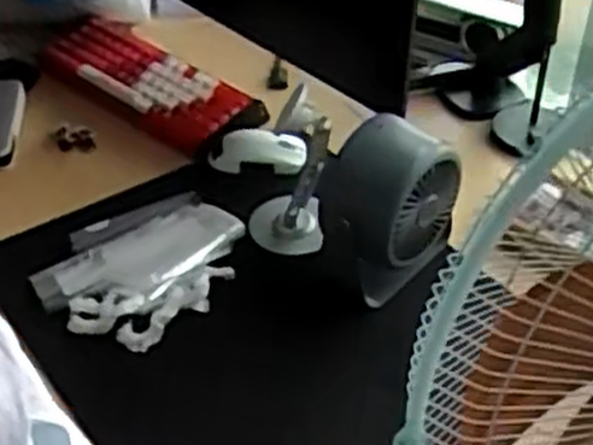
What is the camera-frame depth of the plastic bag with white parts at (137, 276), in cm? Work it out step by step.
Edges: (66, 327), (244, 228)
Actual span across the view ~ 20.3 cm
Span in pixels = sqrt((244 - 66)**2 + (327 - 228)**2) = 204 px
Focal length ~ 920 px
Distance = focal length * actual span / span in pixels = 920 * 20.3 / 204 = 91.5 cm
